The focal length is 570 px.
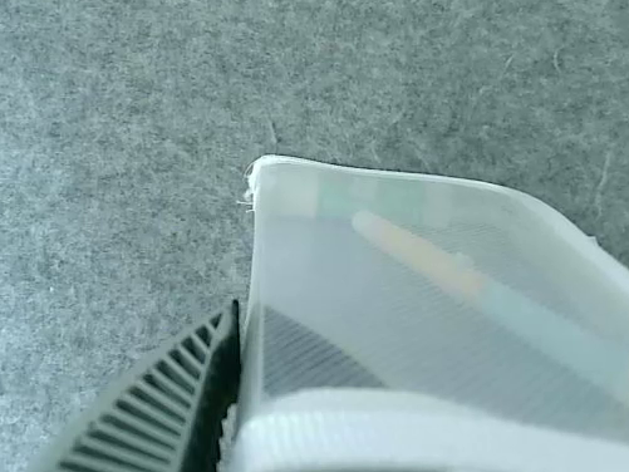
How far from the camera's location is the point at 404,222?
271mm

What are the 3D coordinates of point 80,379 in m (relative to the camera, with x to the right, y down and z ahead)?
(-0.111, 0.069, 0.267)

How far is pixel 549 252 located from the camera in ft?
0.876

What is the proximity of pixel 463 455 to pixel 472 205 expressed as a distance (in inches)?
7.96

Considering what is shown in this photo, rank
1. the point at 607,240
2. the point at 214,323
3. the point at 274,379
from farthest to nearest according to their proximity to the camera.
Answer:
the point at 607,240 > the point at 214,323 > the point at 274,379

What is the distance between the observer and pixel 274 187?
0.947ft

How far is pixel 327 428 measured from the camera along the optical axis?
93 mm

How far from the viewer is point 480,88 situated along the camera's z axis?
0.311 m

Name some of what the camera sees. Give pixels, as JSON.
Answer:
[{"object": "translucent mesh pouch", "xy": [427, 316]}]

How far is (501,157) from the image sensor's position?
302 mm

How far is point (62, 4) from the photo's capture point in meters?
0.314

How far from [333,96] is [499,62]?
93 mm

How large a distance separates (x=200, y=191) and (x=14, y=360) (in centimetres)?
12.1

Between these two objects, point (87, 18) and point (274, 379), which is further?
point (87, 18)

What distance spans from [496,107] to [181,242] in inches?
7.12

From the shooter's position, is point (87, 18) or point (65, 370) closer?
point (65, 370)

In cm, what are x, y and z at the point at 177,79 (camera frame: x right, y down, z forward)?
(-7.3, -8.3, 30.5)

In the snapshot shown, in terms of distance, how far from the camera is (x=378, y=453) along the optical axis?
87 mm
